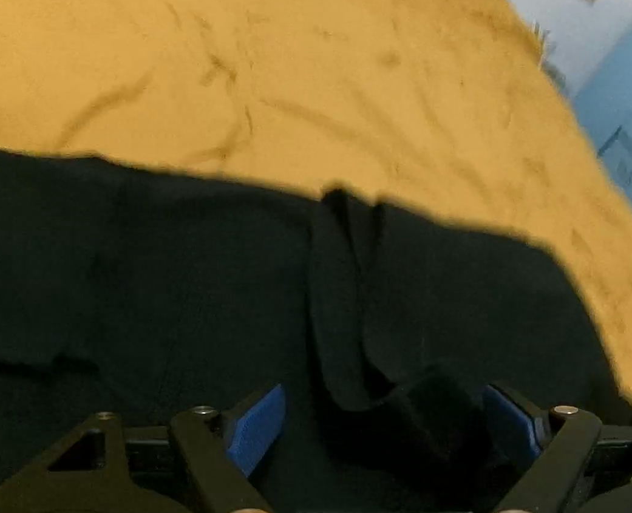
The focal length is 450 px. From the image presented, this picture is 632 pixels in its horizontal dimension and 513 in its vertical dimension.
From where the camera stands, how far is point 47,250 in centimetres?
19.0

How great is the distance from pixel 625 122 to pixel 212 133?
197.3 cm

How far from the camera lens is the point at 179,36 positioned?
0.440 m

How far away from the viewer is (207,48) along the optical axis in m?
0.440

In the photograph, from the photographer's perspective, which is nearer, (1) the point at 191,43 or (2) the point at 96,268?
(2) the point at 96,268

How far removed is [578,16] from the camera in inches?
68.06

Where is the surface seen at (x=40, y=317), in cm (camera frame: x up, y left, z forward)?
(-2.4, 12.2, 17.3)

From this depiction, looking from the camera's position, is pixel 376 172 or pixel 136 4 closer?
pixel 376 172

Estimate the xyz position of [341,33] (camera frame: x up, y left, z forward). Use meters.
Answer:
(0.322, -0.027, 0.606)

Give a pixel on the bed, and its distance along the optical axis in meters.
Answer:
[200,28], 0.469 meters

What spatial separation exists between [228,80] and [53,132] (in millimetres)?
195

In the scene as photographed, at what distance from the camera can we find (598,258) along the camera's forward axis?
40.6cm

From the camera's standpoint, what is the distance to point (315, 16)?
620 mm

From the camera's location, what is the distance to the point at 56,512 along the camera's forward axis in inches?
2.29

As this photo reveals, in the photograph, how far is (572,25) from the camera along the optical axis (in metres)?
1.776

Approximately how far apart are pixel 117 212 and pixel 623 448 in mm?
228

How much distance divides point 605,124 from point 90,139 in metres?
2.151

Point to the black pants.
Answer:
(200, 271)
